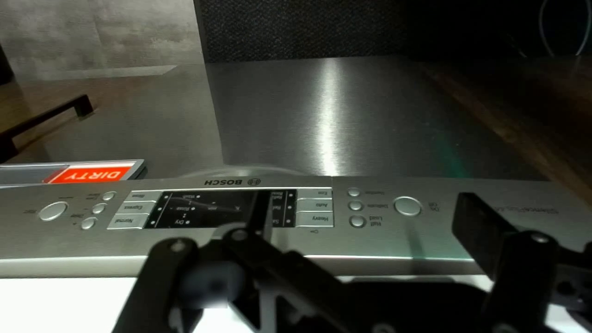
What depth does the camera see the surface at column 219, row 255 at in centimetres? 11.1 cm.
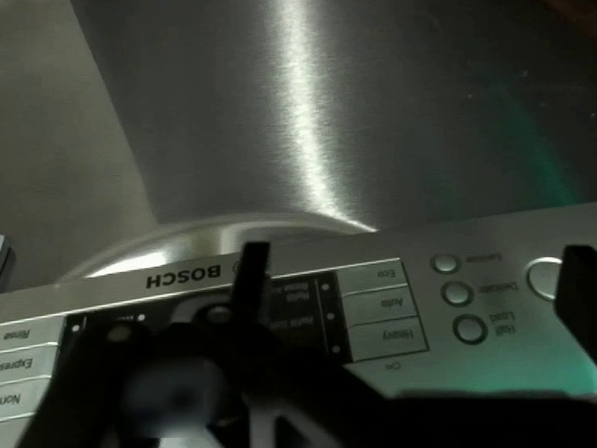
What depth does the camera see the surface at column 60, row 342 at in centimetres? 24.4 cm.
